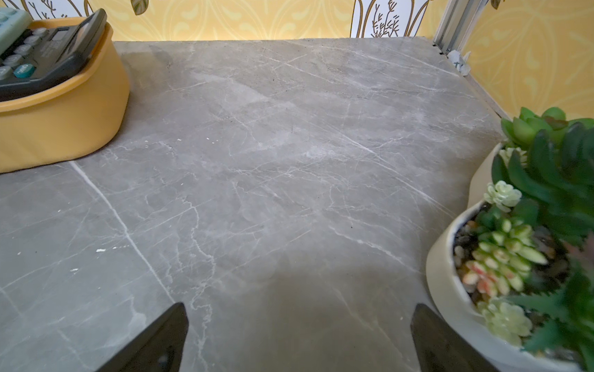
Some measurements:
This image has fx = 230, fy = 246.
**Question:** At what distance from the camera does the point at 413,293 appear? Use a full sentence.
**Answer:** The point at 413,293 is at a depth of 0.161 meters.

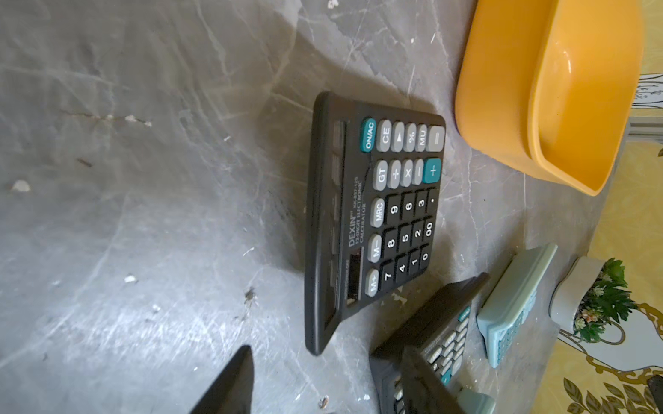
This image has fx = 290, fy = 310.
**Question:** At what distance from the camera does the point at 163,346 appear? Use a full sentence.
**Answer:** The point at 163,346 is at a depth of 0.141 meters.

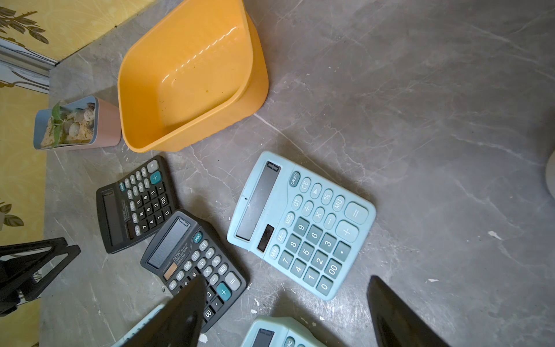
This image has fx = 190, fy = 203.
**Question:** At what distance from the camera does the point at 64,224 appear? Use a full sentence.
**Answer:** The point at 64,224 is at a depth of 0.494 meters.

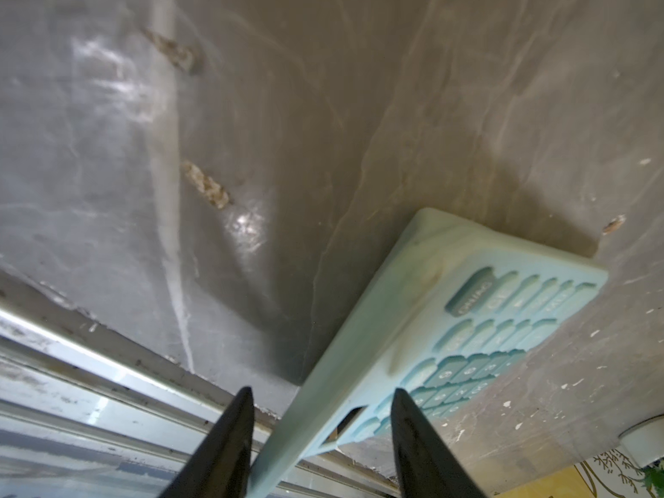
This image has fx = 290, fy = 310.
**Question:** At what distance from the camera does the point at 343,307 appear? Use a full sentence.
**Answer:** The point at 343,307 is at a depth of 0.118 meters.

